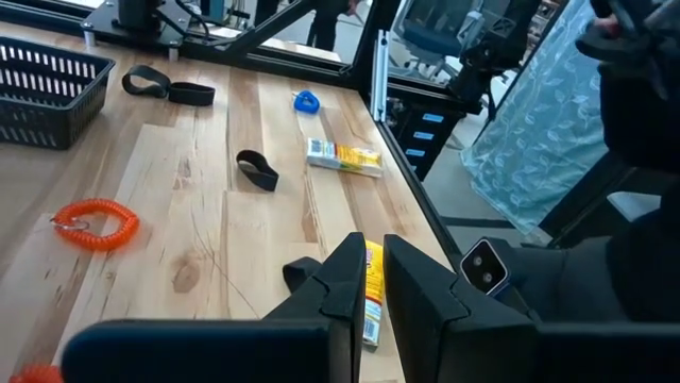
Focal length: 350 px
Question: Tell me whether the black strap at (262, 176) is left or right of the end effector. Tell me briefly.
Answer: The answer is left.

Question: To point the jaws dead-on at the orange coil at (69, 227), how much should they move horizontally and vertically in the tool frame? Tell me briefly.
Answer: Shift 21.4 cm left and 5.5 cm down.

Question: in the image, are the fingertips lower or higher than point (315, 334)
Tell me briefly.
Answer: The fingertips are higher in the image.

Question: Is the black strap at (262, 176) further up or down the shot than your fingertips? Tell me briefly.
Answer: The black strap at (262, 176) is further up in the shot.

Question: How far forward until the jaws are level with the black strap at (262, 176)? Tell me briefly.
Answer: The black strap at (262, 176): 24.2 cm.

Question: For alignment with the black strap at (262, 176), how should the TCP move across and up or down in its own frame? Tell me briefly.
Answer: The gripper should go 9.2 cm left and 4.8 cm down.

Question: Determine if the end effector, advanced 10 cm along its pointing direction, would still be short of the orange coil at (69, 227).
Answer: yes

